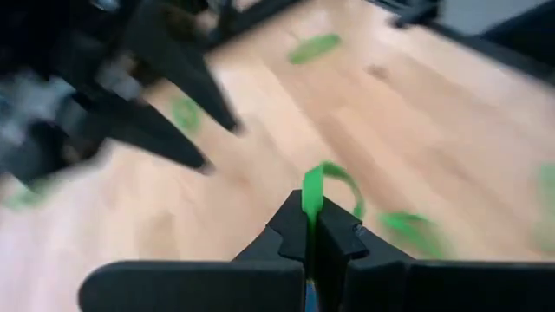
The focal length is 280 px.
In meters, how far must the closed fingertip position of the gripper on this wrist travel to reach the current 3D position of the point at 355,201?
0.150

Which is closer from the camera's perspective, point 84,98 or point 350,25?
point 84,98

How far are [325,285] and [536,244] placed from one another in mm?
190

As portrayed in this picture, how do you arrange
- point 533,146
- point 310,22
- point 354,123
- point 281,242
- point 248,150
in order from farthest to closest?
point 310,22 > point 248,150 > point 354,123 > point 533,146 > point 281,242

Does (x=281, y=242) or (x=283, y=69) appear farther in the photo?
(x=283, y=69)

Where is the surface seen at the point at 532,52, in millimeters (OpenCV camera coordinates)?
(246, -103, 271)

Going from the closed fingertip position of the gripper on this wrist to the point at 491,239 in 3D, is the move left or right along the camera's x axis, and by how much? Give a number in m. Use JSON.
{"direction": "right", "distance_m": 0.137}

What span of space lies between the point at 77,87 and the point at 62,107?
0.55 inches

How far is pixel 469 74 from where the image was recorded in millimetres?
281

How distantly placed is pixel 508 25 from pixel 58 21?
401 mm

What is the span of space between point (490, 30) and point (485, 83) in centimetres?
8.5

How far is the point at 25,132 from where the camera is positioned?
16.0 cm

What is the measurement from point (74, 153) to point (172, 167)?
0.631 feet

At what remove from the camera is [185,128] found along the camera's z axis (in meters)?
0.402

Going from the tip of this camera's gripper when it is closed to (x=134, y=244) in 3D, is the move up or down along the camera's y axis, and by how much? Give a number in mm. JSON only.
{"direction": "down", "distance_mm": 76}

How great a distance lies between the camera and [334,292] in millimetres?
70

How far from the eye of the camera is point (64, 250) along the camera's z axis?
0.346 meters

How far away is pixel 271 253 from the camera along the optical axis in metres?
0.060

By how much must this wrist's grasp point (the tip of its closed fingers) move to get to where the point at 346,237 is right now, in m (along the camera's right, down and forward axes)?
(0.006, 0.000, -0.041)

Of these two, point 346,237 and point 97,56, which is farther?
point 97,56

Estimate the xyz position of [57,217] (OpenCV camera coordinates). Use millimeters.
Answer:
(-310, 83, 388)

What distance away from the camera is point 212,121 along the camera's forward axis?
15.29 inches

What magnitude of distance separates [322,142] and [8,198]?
53.5cm

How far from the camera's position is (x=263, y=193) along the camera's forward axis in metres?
0.287

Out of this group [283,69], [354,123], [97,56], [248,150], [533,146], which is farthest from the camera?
[283,69]

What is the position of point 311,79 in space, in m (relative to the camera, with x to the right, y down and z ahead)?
(0.042, -0.103, 0.366)

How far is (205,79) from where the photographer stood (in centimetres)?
16.6
